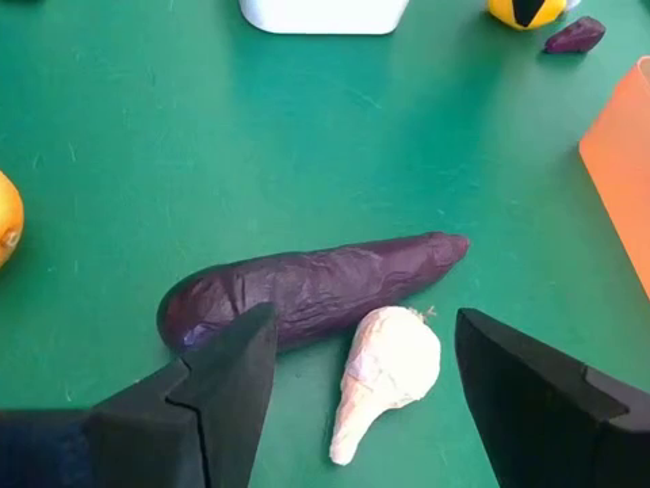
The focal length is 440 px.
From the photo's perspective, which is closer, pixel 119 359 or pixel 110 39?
pixel 119 359

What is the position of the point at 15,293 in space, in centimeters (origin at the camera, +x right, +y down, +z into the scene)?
(-13.6, 2.2, 19.2)

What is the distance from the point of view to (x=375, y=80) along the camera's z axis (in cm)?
31.1

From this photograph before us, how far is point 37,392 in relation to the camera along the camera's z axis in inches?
6.87

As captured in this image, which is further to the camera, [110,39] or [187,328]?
[110,39]

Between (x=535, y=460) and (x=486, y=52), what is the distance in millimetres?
357

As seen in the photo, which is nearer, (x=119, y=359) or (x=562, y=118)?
(x=119, y=359)

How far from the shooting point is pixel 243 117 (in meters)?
0.269

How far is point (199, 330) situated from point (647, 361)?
0.239 m

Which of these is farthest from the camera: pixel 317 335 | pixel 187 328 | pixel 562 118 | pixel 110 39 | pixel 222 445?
pixel 562 118

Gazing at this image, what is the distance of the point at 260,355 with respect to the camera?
8.6 centimetres

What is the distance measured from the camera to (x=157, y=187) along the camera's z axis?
0.232m

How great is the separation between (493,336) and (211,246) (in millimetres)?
163

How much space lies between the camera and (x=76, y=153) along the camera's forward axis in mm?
233

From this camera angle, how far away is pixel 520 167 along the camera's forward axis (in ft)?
0.969

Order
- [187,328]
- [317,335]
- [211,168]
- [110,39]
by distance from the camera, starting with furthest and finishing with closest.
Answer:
1. [110,39]
2. [211,168]
3. [317,335]
4. [187,328]

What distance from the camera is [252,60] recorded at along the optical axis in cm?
29.6

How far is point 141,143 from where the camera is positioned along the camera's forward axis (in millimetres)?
245

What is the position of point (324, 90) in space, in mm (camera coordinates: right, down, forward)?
(0, -104, 296)

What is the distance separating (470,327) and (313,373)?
0.118 meters

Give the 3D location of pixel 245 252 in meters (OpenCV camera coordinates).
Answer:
(-0.040, 0.004, 0.223)

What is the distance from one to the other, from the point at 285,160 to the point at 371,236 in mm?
68
